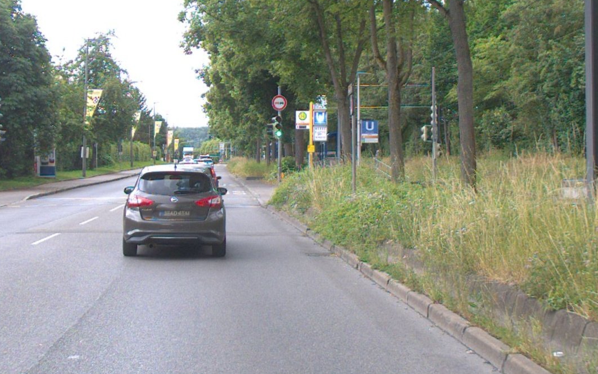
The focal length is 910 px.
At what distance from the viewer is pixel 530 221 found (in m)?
9.52

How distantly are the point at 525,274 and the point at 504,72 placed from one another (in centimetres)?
6141

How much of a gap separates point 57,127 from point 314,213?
3803cm

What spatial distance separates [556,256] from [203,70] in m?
60.4

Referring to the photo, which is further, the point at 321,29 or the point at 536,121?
the point at 536,121

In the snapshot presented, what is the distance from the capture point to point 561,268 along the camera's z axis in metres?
8.08

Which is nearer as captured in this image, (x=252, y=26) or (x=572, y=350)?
(x=572, y=350)

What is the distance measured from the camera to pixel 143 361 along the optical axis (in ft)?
23.3

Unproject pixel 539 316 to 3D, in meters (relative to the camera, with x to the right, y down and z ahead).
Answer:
(1.76, 0.91, 6.83)

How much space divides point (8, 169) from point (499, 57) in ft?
115

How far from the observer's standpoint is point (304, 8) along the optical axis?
1205 inches

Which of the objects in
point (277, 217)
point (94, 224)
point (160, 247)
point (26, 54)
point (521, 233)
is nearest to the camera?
point (521, 233)

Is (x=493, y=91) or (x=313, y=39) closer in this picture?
(x=313, y=39)

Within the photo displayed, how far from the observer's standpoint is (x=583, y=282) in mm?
7137

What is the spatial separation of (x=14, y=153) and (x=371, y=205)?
45851 millimetres

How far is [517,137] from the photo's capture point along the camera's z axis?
61.4 metres

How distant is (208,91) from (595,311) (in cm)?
6287

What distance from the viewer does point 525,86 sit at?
5412cm

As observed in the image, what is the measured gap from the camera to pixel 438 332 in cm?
872

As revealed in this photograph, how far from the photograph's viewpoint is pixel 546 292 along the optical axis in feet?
25.2

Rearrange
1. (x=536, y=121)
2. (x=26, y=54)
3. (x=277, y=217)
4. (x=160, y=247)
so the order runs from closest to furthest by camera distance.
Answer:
(x=160, y=247) → (x=277, y=217) → (x=26, y=54) → (x=536, y=121)

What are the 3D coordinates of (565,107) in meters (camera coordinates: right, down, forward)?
(14.33, -4.12, 50.08)

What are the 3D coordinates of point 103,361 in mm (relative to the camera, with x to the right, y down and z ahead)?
(-1554, 1318, 7141)
